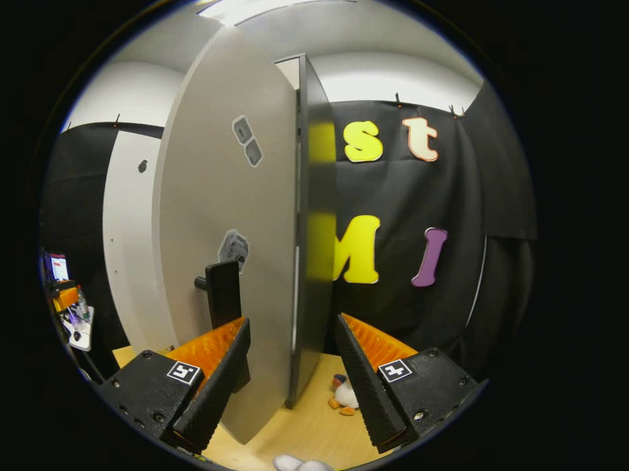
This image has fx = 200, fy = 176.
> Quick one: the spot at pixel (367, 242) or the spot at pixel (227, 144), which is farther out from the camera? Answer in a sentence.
Of the pair the spot at pixel (227, 144) and the spot at pixel (367, 242), the one farther out is the spot at pixel (367, 242).
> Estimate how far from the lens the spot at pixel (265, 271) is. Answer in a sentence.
From the viewpoint of this photo, the spot at pixel (265, 271) is 247 millimetres away.
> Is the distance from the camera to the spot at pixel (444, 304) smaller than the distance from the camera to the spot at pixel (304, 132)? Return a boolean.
False
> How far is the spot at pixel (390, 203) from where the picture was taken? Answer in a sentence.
From the lens, the spot at pixel (390, 203) is about 754 millimetres away.
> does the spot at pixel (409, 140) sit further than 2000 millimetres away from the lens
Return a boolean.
False
